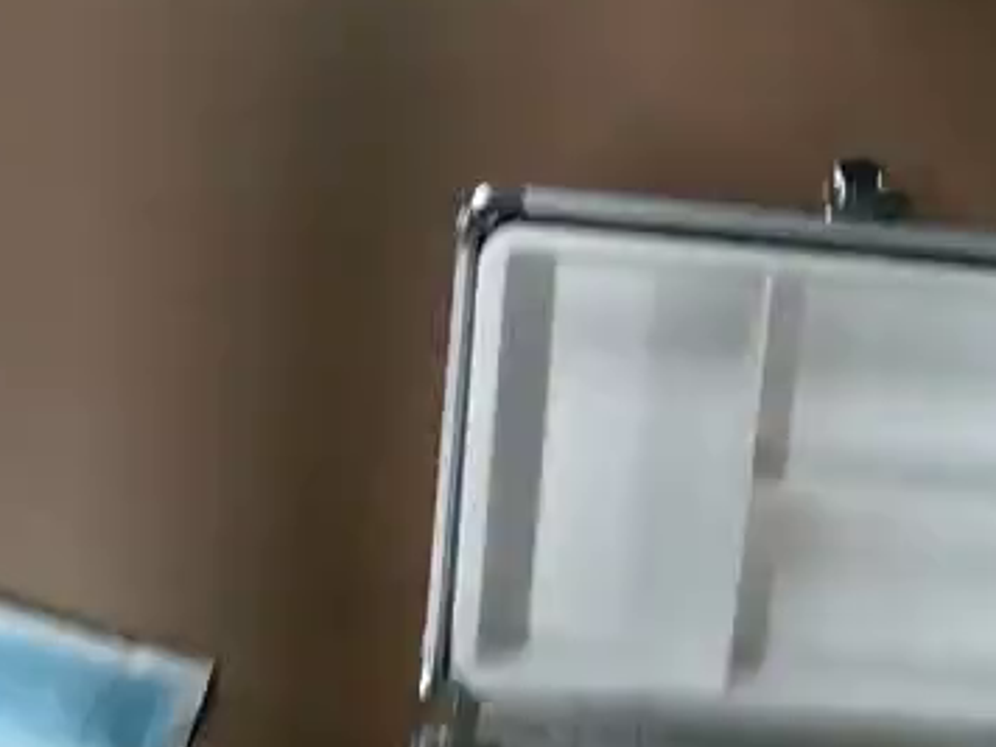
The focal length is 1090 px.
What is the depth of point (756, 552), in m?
0.348
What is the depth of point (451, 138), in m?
0.443
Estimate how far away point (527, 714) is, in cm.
33.9
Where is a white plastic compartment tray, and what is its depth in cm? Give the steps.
Pixel: (829, 485)
Endpoints: (822, 712), (864, 255)
Apparent size = sqrt((864 - 822)**2 + (712 - 255)**2) = 459 px
True size ~ 14.4 cm
Depth = focal length * true size / apparent size = 1090 * 14.4 / 459 = 34.2 cm
